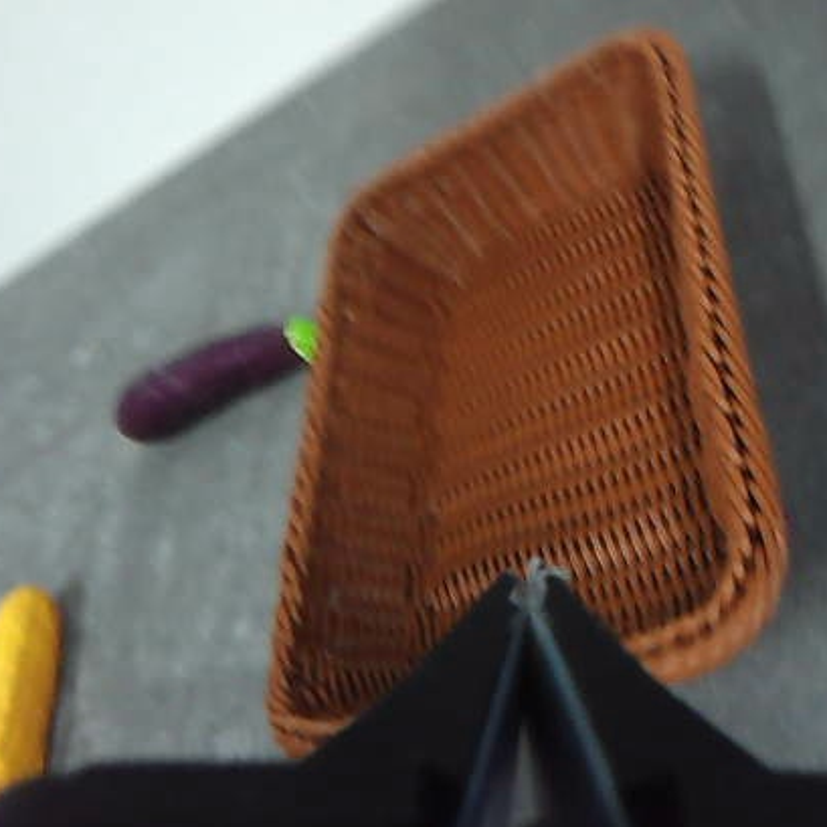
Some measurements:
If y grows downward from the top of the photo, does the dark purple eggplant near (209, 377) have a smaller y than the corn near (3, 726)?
yes
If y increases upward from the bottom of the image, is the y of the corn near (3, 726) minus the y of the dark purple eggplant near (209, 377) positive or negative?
negative
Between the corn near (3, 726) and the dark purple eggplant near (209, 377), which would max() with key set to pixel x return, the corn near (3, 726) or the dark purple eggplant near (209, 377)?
the dark purple eggplant
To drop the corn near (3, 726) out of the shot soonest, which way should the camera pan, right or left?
right
